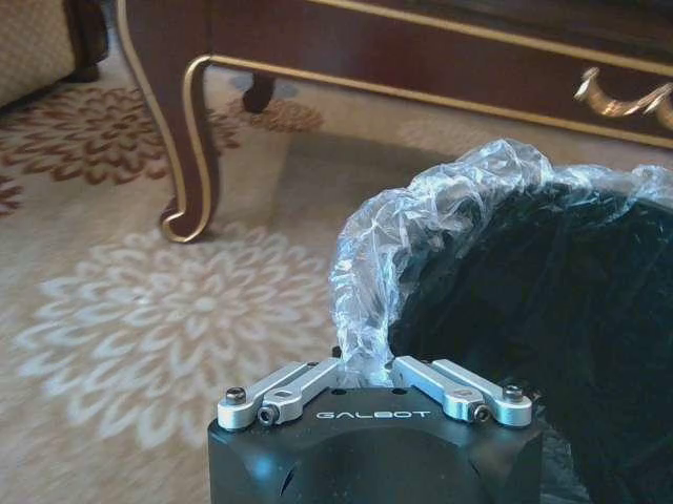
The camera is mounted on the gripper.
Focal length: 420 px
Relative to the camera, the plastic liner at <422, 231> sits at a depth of 19.5 cm.
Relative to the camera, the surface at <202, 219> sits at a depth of 70.5 cm.
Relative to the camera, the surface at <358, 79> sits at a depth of 55.8 cm.
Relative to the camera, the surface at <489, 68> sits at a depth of 54.8 cm.
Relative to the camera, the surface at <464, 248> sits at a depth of 21.0 cm.
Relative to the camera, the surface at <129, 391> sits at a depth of 49.4 cm.
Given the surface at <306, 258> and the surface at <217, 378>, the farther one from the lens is the surface at <306, 258>.
